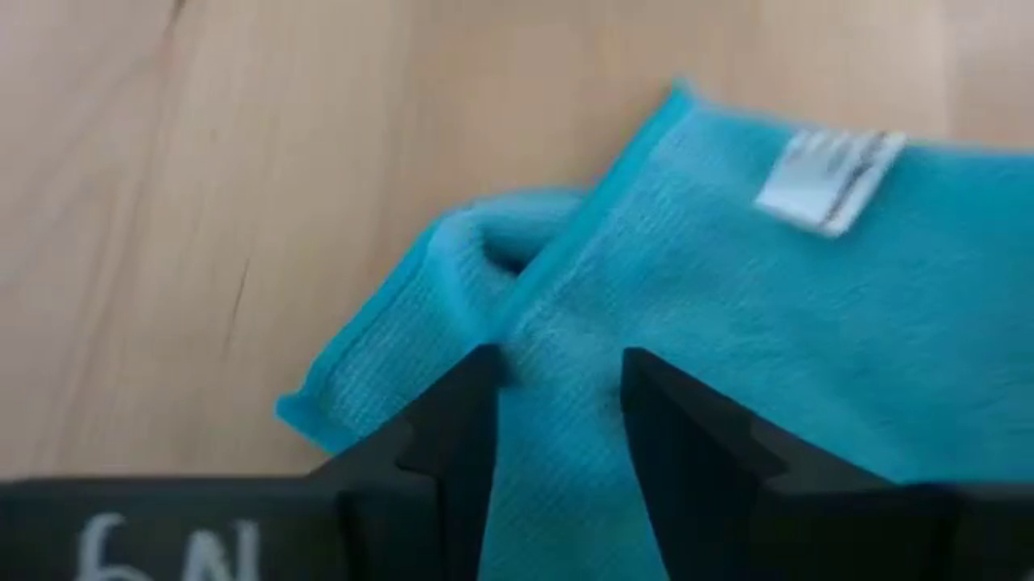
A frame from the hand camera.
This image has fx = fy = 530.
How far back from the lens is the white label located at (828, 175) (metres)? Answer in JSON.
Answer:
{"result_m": 0.131}
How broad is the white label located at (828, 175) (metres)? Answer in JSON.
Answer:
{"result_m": 0.024}
